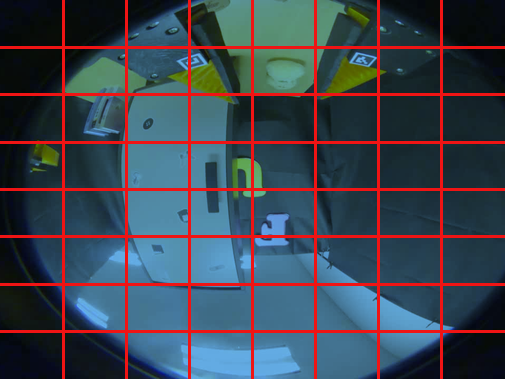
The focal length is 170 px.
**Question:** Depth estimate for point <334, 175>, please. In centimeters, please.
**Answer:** approximately 114.1cm

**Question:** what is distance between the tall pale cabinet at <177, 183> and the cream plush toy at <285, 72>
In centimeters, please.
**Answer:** approximately 57.2cm

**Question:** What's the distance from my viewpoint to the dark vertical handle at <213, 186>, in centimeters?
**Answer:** approximately 45.2cm

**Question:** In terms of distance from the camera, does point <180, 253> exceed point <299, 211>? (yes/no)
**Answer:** no

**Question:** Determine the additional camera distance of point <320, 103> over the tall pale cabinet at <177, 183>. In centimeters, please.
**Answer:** approximately 57.2cm

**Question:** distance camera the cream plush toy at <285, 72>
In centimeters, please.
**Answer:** approximately 47.8cm

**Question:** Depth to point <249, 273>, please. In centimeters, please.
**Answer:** approximately 280.5cm

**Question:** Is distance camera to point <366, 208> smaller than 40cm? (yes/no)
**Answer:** no

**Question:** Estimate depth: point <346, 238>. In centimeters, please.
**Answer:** approximately 108.8cm

